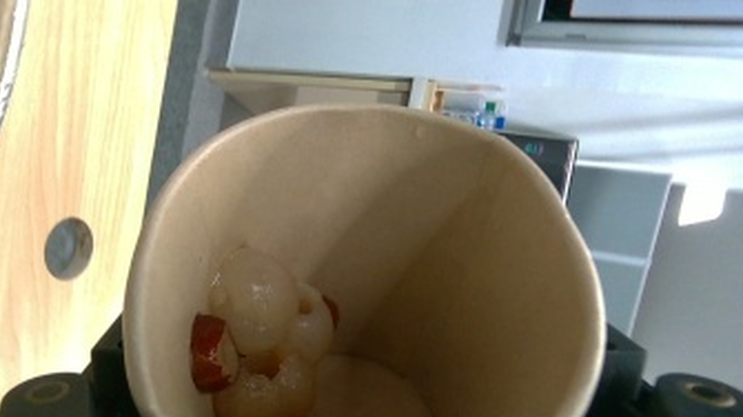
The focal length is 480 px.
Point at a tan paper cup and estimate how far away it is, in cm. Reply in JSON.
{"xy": [406, 211], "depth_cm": 11.6}
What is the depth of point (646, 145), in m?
1.55
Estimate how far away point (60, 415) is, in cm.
6.1
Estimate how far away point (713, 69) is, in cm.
116.1
